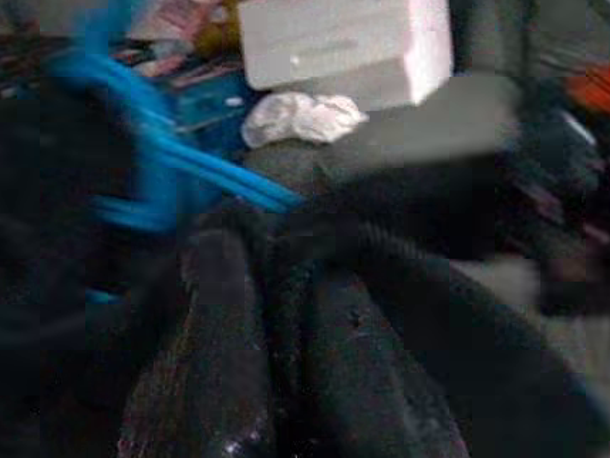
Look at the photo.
Operator: From this vantage point, how far off is the white garment at (283, 115)?
Robot: About 43.9 in
Operator: wondering how long the white garment at (283, 115) is
Robot: About 9.2 in
